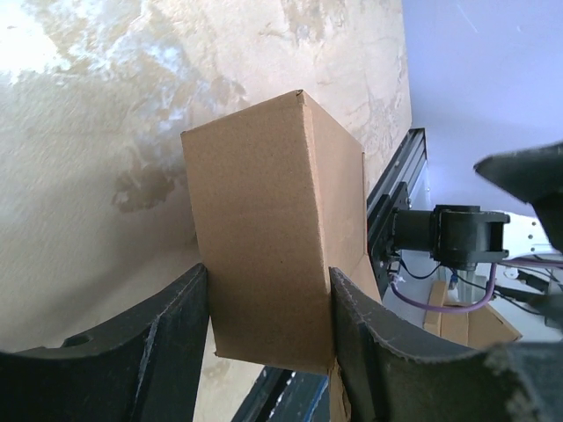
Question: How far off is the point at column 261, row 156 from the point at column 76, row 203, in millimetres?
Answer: roughly 95 millimetres

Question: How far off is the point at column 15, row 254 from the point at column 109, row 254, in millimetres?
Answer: roughly 39 millimetres

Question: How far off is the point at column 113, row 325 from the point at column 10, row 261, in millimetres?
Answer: roughly 86 millimetres

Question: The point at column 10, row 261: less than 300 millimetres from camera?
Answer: yes

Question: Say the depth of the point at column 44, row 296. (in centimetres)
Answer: roughly 14.5 centimetres

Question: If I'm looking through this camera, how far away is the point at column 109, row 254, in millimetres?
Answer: roughly 168 millimetres

